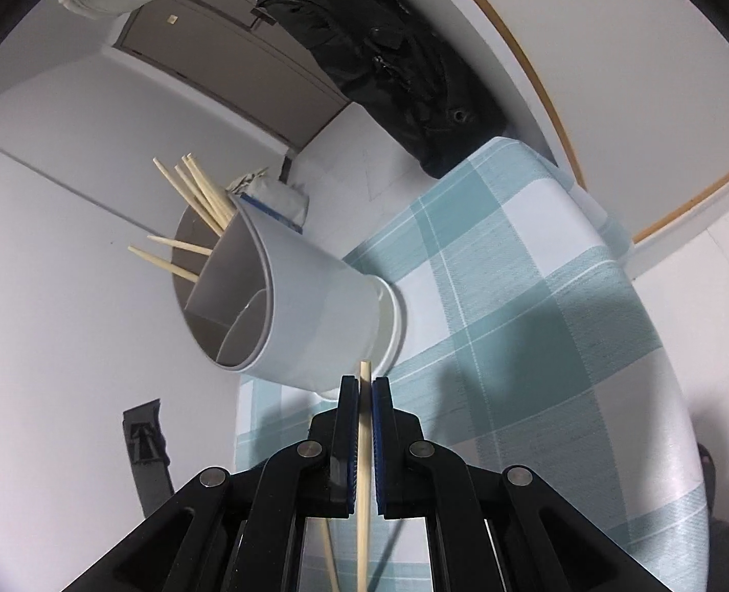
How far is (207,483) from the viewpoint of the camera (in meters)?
0.06

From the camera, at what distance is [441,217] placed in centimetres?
26.3

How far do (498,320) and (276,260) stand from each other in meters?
0.14

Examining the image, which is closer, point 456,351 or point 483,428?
point 483,428

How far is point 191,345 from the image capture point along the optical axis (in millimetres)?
1144

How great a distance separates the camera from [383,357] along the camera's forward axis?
0.752 feet

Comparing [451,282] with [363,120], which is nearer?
[451,282]

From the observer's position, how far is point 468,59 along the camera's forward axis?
0.29 metres

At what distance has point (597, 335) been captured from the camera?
13.2 centimetres

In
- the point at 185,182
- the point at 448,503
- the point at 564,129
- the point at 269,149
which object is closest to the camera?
the point at 448,503

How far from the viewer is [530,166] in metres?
0.21

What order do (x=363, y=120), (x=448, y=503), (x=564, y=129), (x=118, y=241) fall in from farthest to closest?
(x=363, y=120) → (x=118, y=241) → (x=564, y=129) → (x=448, y=503)

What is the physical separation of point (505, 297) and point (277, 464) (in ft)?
0.55

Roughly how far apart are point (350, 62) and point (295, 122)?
231.0 centimetres

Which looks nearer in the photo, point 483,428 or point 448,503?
point 448,503

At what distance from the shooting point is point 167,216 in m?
1.32

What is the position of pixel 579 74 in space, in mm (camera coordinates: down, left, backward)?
(-195, -186, -175)

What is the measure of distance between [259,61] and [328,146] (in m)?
0.92

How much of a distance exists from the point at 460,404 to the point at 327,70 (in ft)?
1.24

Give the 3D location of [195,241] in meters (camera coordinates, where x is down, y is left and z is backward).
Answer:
(-0.046, 0.139, -0.231)

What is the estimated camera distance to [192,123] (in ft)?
5.71

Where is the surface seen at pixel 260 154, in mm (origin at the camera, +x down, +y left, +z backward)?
(-1101, 803, -2187)

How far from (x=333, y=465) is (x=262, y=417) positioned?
313mm
